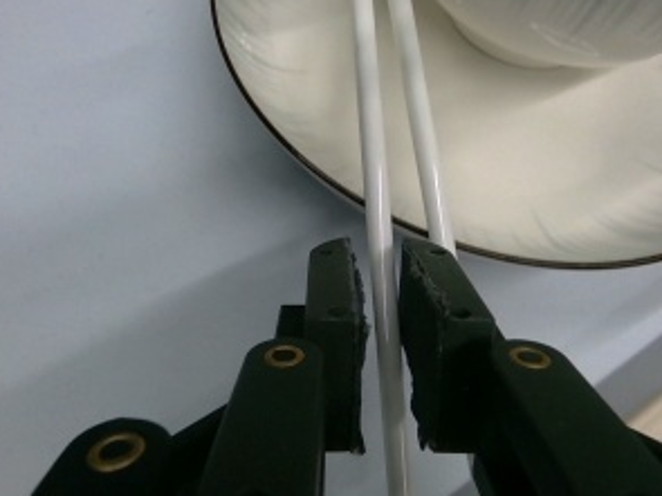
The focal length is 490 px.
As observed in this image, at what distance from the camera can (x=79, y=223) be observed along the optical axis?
13.9 cm

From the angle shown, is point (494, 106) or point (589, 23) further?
point (494, 106)

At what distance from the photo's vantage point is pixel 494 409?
0.221 feet

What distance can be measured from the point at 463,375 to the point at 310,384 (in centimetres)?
2.5

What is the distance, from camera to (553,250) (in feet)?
0.42

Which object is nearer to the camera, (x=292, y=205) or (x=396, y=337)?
(x=396, y=337)

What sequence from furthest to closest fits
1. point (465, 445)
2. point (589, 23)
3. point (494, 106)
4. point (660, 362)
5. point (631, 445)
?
point (494, 106), point (660, 362), point (589, 23), point (465, 445), point (631, 445)

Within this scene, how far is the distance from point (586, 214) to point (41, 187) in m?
0.16

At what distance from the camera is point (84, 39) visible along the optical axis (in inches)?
6.42

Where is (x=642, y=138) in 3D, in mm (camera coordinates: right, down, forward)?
(102, -36, 158)

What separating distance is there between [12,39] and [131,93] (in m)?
0.05

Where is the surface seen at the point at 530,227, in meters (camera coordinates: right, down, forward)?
(0.057, -0.006, 0.138)

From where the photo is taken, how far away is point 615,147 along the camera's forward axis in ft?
0.51

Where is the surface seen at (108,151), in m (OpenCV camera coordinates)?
(-0.068, -0.030, 0.148)

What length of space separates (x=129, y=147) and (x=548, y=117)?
135mm

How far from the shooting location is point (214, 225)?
0.466ft

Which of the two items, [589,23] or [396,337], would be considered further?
[589,23]

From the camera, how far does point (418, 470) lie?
121 mm

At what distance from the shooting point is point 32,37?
0.16 metres

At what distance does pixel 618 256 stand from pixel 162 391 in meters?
0.12

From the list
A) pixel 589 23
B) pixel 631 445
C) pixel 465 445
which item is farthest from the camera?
pixel 589 23

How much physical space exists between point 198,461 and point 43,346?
8.5 cm

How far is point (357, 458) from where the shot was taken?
0.12 meters
